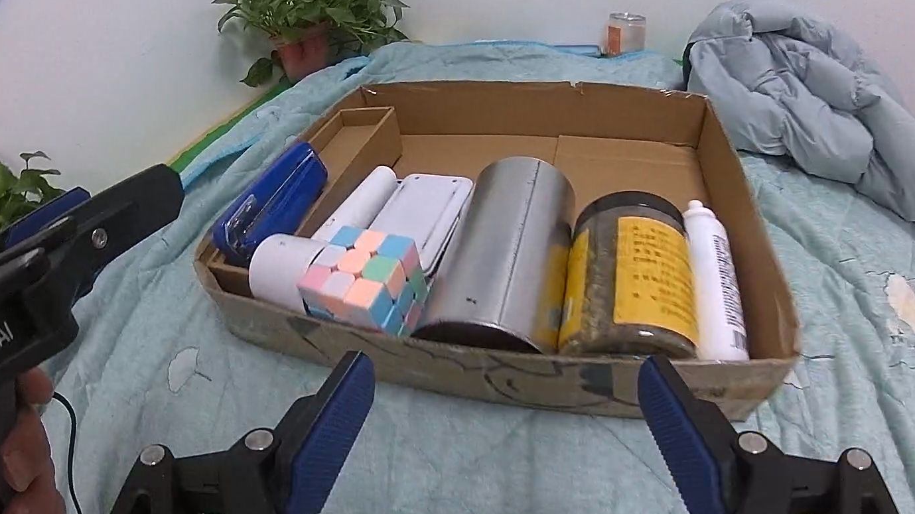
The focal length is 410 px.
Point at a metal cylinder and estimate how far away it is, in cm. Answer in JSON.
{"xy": [509, 251], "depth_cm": 24.3}
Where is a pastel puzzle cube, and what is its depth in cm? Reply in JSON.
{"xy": [366, 284], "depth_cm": 21.8}
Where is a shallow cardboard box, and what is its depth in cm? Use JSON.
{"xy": [734, 165], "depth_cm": 32.4}
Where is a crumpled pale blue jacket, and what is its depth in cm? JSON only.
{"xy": [814, 105], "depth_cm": 41.3}
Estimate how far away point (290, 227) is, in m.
0.308
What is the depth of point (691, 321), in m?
0.207
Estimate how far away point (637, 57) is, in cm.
81.0
